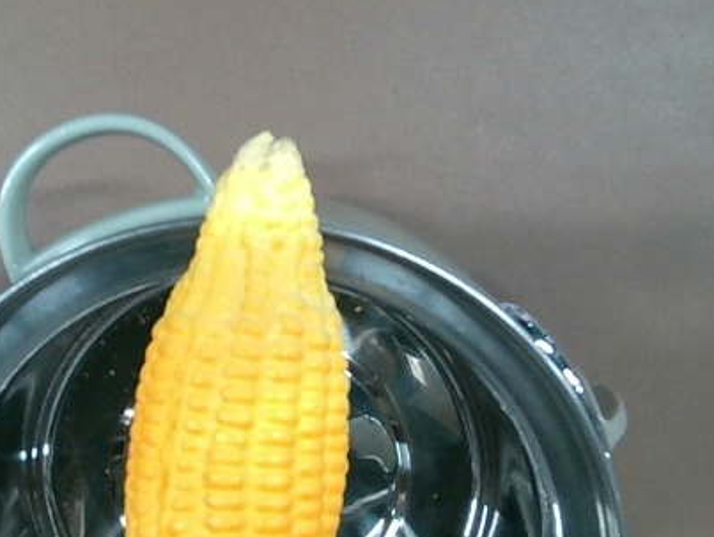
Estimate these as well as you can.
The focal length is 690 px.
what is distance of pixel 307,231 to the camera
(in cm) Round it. 13
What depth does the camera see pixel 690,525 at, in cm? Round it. 36
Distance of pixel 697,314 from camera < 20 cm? No
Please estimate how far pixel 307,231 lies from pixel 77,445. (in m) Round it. 0.21
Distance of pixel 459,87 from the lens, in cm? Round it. 32
